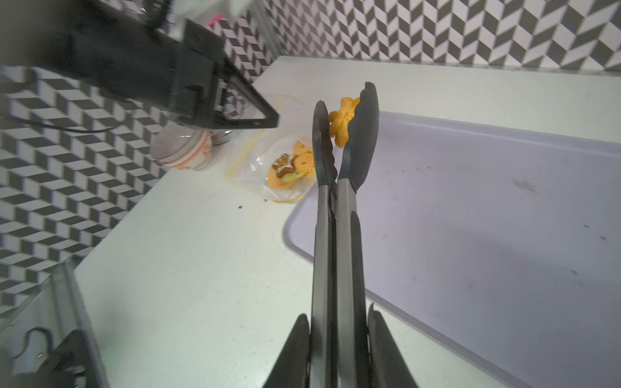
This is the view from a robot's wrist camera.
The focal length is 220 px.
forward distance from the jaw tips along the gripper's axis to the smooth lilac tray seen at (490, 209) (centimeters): 16.4
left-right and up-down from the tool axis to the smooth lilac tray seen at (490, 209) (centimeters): right 19.9 / down 3.6
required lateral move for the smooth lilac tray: right
